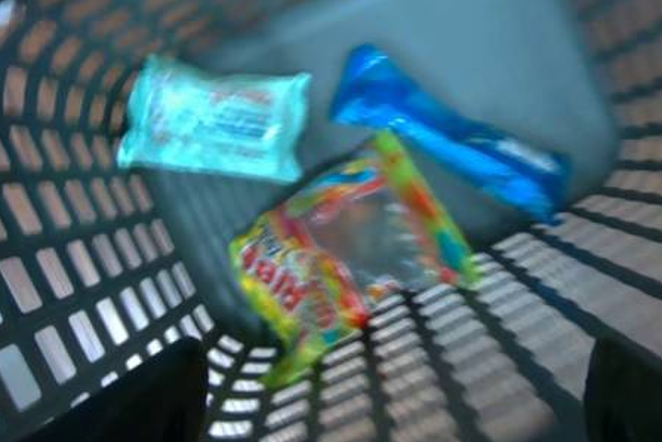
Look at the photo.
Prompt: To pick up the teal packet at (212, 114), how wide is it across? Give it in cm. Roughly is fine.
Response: Maybe 7 cm.

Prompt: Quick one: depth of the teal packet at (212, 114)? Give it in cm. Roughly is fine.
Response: Maybe 34 cm.

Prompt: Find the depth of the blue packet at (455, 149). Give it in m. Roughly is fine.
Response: I'd estimate 0.36 m.

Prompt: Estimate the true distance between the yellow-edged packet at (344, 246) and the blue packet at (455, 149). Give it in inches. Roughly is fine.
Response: It comes to 4 in.

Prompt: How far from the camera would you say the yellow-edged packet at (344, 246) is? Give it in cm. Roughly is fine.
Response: About 35 cm.

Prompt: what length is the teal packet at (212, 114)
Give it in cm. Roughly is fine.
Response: I'd put the teal packet at (212, 114) at 13 cm.

